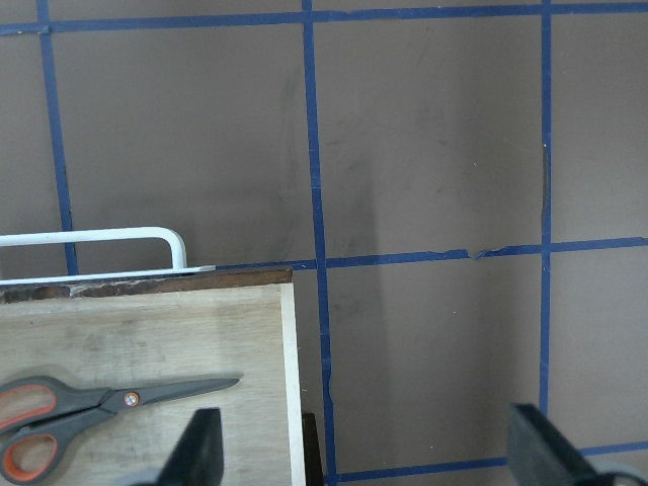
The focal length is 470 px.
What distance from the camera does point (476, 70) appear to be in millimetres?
469

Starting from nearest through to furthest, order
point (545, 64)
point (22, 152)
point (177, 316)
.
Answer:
point (177, 316) → point (22, 152) → point (545, 64)

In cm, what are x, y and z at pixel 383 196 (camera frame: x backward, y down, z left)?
(-47.9, -4.4, -5.5)

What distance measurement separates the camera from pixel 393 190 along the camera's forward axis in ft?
1.570

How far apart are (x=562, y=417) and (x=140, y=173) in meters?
0.525

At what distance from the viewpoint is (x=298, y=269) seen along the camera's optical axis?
48.1 centimetres

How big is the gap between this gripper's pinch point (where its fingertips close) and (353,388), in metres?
0.357

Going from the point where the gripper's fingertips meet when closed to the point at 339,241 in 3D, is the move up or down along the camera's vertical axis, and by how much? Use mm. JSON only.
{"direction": "up", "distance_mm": 59}

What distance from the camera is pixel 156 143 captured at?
45.4 centimetres

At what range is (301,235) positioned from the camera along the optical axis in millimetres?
477

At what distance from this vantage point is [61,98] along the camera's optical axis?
44.2 cm

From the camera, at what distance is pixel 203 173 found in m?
0.461

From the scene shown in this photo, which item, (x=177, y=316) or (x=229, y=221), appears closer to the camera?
(x=177, y=316)

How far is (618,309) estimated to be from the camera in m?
0.515

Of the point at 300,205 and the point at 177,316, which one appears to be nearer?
the point at 177,316

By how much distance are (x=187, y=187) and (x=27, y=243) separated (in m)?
0.162

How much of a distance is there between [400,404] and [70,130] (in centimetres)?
43.6

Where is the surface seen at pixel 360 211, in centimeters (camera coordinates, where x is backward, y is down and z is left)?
(-47.9, -3.0, -3.2)

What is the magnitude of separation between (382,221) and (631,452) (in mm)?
404

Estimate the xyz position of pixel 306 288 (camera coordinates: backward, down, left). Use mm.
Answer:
(-484, 50, 24)

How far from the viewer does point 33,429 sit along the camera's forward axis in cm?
34.8

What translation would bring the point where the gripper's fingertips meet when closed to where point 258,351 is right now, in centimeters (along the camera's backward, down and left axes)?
(-20.9, 2.8, 6.7)

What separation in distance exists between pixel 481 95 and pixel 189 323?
1.161ft

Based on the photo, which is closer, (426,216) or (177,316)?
(177,316)

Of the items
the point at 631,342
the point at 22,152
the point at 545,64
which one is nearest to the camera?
the point at 22,152

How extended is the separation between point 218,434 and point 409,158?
382mm

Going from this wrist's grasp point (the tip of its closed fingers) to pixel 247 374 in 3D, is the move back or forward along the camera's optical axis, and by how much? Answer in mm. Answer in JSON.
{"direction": "forward", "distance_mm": 210}
